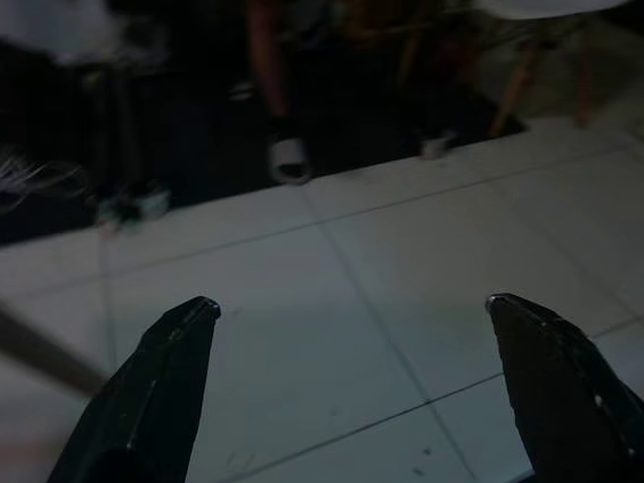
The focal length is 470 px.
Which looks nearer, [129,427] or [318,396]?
[129,427]

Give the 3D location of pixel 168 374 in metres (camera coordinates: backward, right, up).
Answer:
(-0.079, -0.026, -0.022)

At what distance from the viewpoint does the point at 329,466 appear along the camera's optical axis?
830 mm

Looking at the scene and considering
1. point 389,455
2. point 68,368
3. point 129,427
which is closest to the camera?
point 129,427

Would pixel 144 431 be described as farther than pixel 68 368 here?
No

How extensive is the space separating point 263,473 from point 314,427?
0.390 ft

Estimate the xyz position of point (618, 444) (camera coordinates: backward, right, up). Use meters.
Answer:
(-0.067, 0.043, -0.029)

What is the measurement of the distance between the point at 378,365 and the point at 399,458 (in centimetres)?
18.4

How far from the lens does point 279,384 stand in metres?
0.933

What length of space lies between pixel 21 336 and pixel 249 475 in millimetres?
464

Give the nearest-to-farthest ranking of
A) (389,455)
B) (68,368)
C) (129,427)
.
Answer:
(129,427) < (68,368) < (389,455)

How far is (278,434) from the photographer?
0.869m

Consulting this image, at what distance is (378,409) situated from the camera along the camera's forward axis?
2.924 ft

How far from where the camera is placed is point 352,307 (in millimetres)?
1056

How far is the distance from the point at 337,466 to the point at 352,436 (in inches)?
2.31

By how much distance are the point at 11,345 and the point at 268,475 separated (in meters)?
0.485

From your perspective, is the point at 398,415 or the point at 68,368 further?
the point at 398,415

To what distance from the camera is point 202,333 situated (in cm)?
9.7

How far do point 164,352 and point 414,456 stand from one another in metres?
0.856

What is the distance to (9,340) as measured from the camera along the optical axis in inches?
21.49

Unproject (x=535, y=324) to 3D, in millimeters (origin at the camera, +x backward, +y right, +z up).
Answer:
(-91, 42, -16)

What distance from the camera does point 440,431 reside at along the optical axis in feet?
2.820

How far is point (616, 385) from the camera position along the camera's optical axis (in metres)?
0.074
